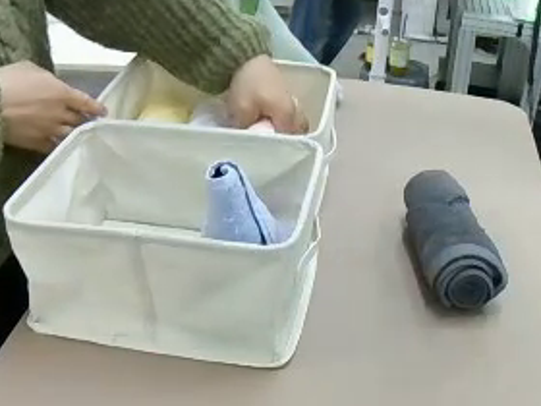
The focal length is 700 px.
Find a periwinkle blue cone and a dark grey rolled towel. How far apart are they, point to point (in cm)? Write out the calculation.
Periwinkle blue cone: at (238, 203), depth ≈ 58.8 cm
Dark grey rolled towel: at (455, 238), depth ≈ 72.1 cm
Gap in the image plane ≈ 21.9 cm
Depth gap = 72.1 − 58.8 = 13.3 cm
Straight-line distance = √(gap in the image plane² + depth gap²) = √(21.9² + 13.3²) = 25.6 cm
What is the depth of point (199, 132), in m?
0.757
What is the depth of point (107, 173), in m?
0.807
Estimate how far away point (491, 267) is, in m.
0.703
